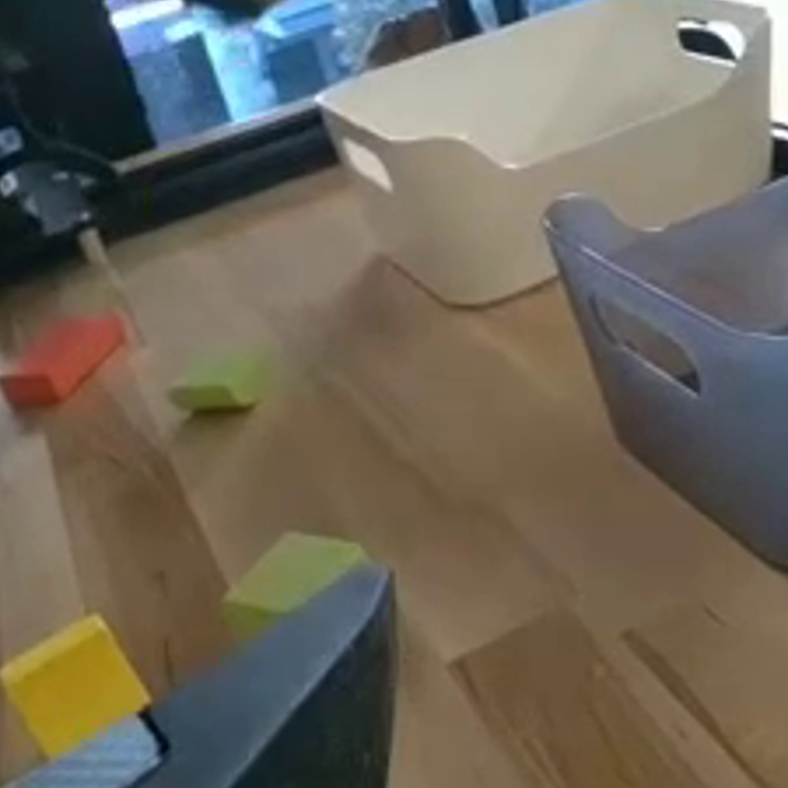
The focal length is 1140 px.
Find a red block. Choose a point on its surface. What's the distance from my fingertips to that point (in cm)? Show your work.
Where the fingertips would meet: at (661, 614), depth ≈ 10.9 cm
Red block: at (82, 341), depth ≈ 53.5 cm
Ahead = object depth − fingertip depth = 53.5 − 10.9 = 42.6 cm
Right of the fingertips ≈ -23.2 cm
Down from the fingertips ≈ -5.6 cm
Distance = √(ahead² + right² + down²) = √(42.6² + (-23.2)² + (-5.6)²) = 48.8 cm
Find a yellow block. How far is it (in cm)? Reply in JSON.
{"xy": [75, 681], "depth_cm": 30.6}
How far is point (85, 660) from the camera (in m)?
0.308
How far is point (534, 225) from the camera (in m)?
0.498
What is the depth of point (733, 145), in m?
0.534
